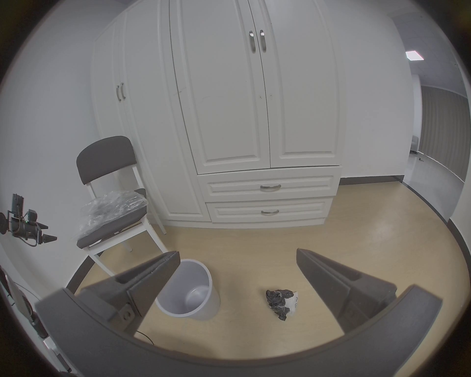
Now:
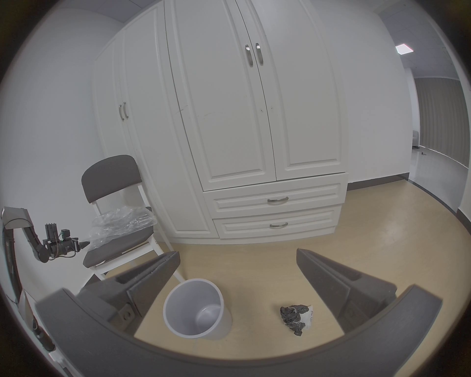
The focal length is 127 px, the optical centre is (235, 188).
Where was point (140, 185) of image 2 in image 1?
[134, 167]
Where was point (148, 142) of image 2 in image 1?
[144, 123]
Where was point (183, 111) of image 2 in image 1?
[181, 92]
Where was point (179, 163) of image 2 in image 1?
[174, 145]
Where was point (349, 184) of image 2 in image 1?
[342, 179]
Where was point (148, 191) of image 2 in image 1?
[142, 172]
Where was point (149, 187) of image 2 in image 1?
[144, 168]
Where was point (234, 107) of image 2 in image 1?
[233, 91]
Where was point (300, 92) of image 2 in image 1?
[301, 81]
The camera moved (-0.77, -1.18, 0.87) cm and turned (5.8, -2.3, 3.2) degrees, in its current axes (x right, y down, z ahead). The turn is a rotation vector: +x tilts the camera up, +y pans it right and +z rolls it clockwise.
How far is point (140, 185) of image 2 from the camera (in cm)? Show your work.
Same point in image 1: (134, 167)
Lens distortion: too large to triangulate
Estimated depth ≈ 68.5 cm
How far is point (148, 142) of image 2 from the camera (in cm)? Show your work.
Same point in image 1: (144, 123)
Lens distortion: too large to triangulate
Estimated depth ≈ 62.0 cm
